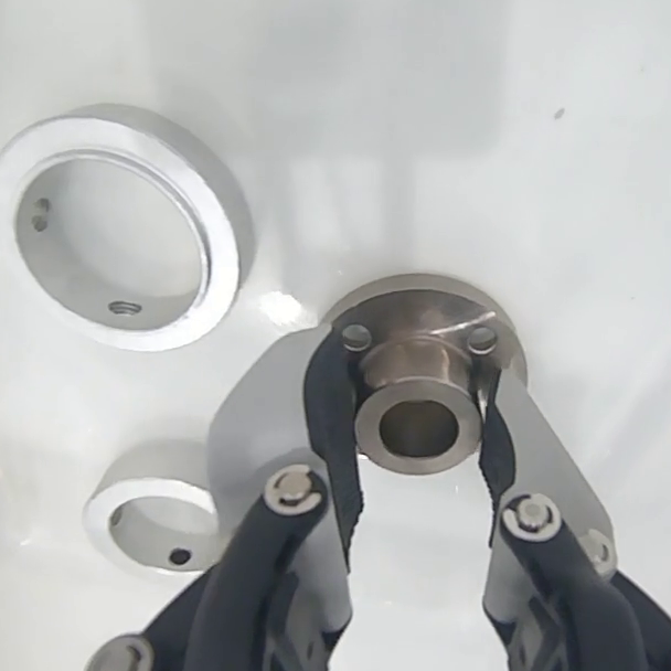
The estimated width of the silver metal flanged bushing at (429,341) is 4.1 centimeters.
